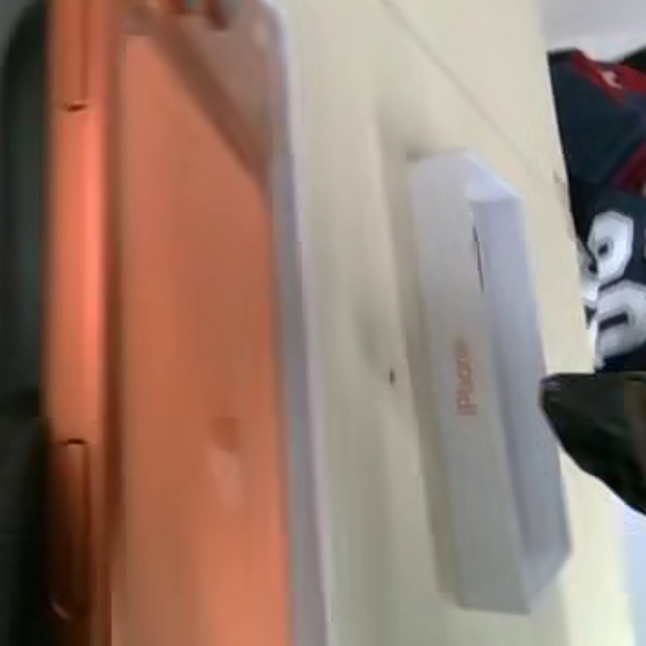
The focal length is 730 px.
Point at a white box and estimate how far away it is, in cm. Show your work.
Location: (498, 467)
Endpoints: (456, 154), (517, 611)
Span in the image = √((517 − 456)² + (611 − 154)²) = 461 px
Physical span ≈ 18.7 cm
Distance from the camera = focal length × physical span / span in the image = 730 × 18.7 / 461 = 29.6 cm
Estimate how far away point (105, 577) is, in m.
0.08
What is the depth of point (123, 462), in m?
0.08
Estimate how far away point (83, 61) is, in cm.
8.7
